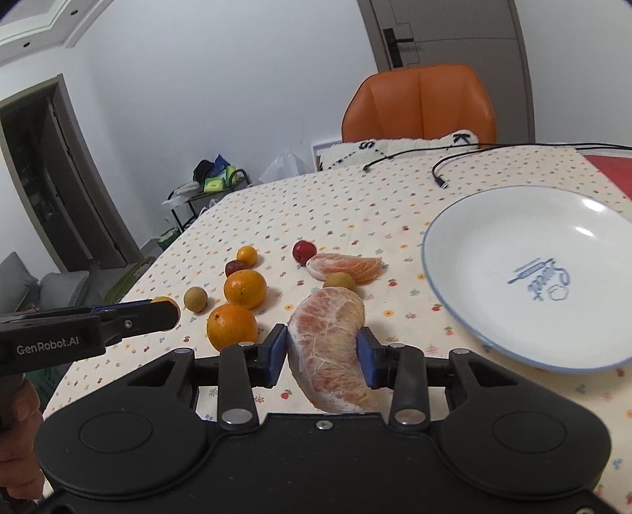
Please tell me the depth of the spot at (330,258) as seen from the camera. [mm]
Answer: Around 263 mm
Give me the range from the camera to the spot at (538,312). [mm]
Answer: Around 166 mm
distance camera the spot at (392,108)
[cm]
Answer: Around 80.3 cm
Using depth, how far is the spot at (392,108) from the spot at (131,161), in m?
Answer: Around 2.314 m
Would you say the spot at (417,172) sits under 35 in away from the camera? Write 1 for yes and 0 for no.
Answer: 1
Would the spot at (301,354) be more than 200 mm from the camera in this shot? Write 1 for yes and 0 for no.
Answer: 0
